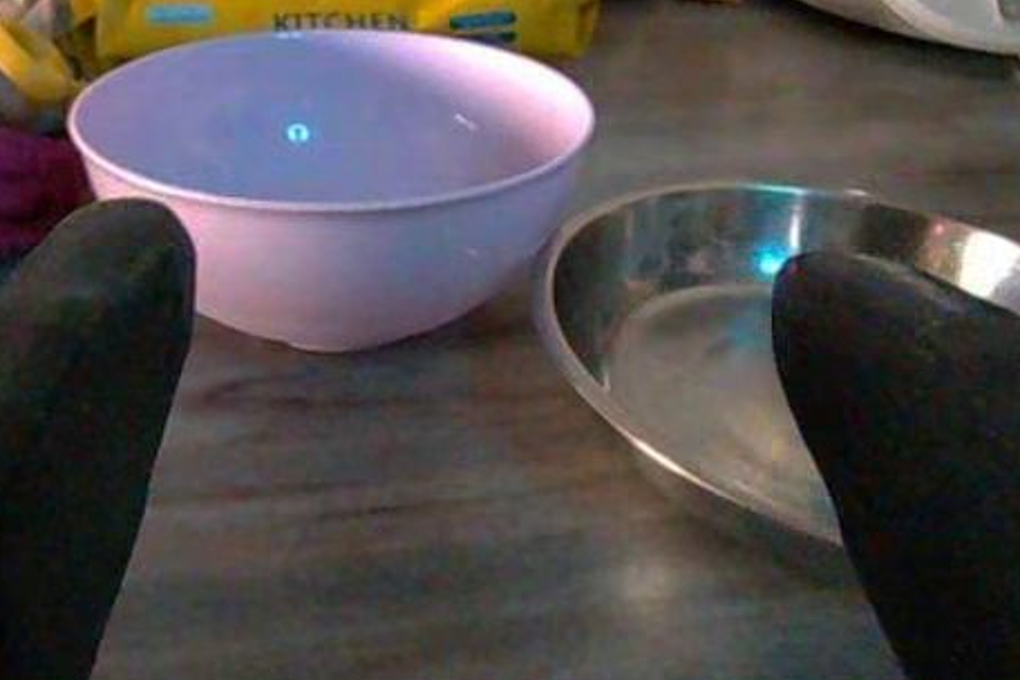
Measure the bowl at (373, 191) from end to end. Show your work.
Physical span ≈ 11.7 cm
Edges: (95, 191), (571, 191)
Apparent span = 571 − 95 = 476 px
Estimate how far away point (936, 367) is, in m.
0.073
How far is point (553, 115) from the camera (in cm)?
26.9
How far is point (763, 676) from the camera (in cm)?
16.7
